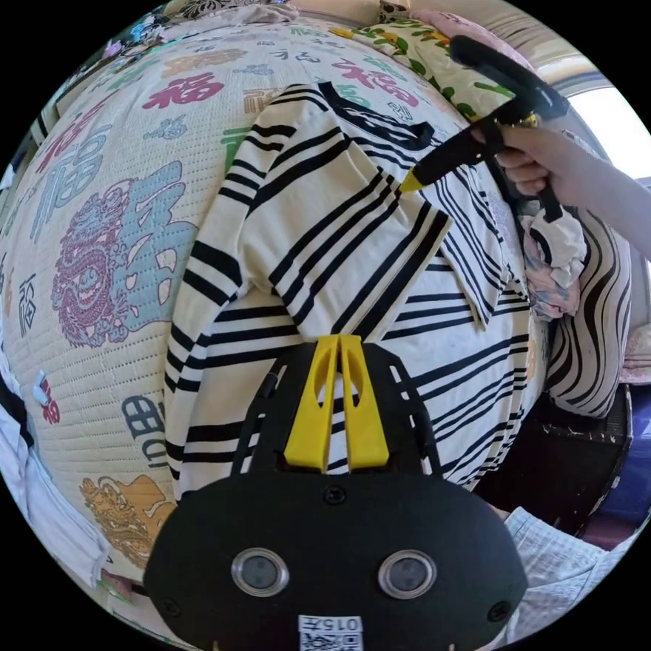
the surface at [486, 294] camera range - 22.4 cm
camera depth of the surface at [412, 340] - 17.6 cm
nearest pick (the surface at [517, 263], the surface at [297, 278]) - the surface at [297, 278]
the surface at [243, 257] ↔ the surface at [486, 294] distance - 28.5 cm
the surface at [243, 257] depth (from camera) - 13.0 cm
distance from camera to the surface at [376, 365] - 9.5 cm
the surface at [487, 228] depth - 23.2 cm
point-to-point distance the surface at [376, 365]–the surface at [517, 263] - 43.7 cm
